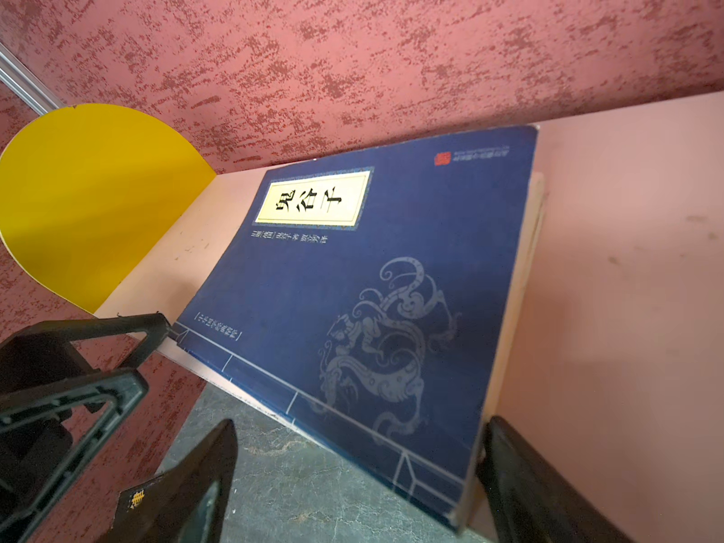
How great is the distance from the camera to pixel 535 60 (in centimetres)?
24.9

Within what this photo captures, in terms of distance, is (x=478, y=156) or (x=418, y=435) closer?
(x=418, y=435)

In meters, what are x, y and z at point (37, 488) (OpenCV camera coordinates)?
(-0.148, 0.092, 0.137)

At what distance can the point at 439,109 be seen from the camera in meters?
0.304

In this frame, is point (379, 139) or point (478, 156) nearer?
point (478, 156)

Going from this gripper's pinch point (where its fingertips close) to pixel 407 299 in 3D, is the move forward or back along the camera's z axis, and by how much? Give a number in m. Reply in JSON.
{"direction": "forward", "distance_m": 0.024}

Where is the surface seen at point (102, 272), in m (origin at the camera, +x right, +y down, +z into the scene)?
(-0.263, 0.001, 0.303)

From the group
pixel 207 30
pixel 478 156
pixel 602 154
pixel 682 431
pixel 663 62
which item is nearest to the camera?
pixel 682 431

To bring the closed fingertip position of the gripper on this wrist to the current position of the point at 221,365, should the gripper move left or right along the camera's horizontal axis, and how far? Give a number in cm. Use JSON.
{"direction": "left", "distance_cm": 7.2}

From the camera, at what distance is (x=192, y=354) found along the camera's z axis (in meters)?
0.173

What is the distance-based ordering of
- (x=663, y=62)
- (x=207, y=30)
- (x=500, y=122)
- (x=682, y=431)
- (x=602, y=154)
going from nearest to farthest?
(x=682, y=431), (x=602, y=154), (x=663, y=62), (x=500, y=122), (x=207, y=30)

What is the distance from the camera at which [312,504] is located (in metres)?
0.503

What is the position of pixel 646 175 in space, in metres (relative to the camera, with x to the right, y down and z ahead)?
(0.126, -0.040, 0.137)

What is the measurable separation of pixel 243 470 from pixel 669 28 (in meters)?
0.771

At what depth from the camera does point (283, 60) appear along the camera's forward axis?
318mm

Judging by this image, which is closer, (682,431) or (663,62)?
(682,431)

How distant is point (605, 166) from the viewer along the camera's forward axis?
0.149 m

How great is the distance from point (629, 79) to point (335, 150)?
0.941 ft

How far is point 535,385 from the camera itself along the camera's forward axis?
109mm

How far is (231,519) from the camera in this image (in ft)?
1.772

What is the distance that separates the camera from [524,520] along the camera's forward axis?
72 mm

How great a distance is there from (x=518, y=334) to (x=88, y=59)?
2.039 feet

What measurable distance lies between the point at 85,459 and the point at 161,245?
0.233m

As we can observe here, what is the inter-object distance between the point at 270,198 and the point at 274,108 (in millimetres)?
215

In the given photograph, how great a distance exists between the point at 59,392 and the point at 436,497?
164 mm

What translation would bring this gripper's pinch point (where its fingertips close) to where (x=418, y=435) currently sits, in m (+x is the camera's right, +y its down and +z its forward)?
(0.019, -0.002, 0.000)

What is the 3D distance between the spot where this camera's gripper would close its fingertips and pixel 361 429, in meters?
0.010
